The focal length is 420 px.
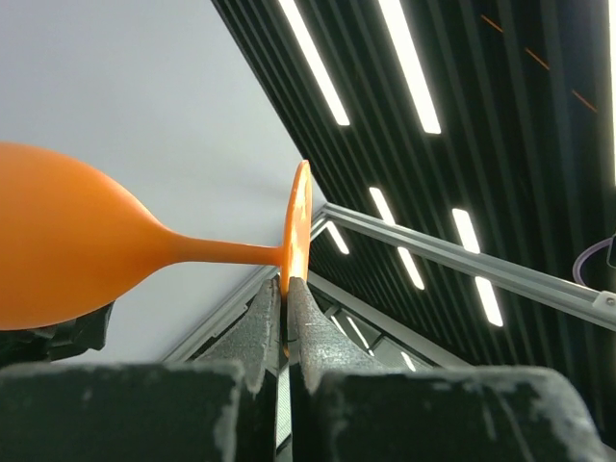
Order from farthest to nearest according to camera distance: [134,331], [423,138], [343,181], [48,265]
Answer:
1. [343,181]
2. [423,138]
3. [134,331]
4. [48,265]

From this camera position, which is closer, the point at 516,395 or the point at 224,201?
the point at 516,395

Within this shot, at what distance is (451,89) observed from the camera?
6.575ft

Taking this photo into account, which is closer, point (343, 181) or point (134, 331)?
point (134, 331)

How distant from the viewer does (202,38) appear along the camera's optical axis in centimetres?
74.6

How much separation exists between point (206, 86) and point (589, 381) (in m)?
3.019

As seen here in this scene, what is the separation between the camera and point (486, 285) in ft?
9.364

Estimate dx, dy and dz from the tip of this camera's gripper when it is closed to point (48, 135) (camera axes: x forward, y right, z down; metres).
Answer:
(0.499, -0.410, -0.173)

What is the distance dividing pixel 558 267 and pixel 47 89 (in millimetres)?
2377

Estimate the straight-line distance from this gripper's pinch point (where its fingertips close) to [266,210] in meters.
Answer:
0.772

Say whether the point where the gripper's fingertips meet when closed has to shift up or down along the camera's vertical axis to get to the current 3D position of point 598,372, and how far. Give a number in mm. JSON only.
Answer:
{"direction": "down", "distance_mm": 844}

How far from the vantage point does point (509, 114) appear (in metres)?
1.885

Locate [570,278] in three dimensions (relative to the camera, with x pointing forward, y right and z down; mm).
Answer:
(2241, 1389, 253)

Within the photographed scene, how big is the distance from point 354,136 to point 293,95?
600mm

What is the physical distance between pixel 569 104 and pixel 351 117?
4.553ft

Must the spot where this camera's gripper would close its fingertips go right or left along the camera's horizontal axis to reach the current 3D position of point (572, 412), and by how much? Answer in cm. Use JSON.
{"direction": "right", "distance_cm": 2.8}

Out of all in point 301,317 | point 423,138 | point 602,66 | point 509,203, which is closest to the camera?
point 301,317

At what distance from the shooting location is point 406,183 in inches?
110.23

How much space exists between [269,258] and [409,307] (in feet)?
13.611

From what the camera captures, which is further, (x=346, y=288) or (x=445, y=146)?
(x=346, y=288)

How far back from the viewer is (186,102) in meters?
0.758

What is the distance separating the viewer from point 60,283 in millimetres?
138

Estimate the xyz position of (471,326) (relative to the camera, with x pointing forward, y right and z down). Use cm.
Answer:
(344.1, 133.1, 78.5)

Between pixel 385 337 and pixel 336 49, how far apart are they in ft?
10.336

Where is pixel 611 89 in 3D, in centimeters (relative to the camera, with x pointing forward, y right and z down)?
(147.7, 105.7, -49.5)

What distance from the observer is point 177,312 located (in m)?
0.852

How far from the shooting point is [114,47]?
670 millimetres
